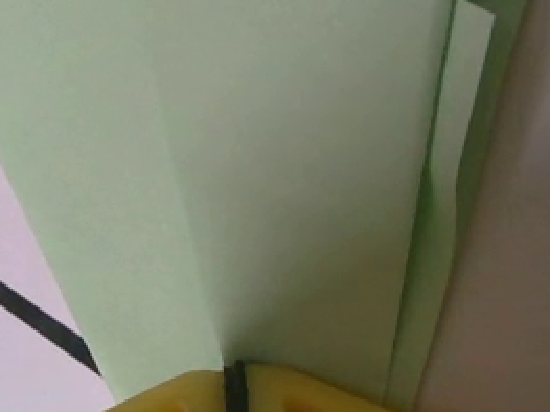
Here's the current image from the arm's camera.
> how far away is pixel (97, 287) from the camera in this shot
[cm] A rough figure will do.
Around 11 cm.
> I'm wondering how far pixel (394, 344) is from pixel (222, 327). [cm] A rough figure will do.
Around 2 cm.
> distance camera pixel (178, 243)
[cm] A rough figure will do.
Around 10 cm.
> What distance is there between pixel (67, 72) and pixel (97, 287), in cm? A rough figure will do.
Around 3 cm.
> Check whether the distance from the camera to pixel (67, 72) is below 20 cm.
Yes.
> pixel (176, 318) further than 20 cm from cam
No.
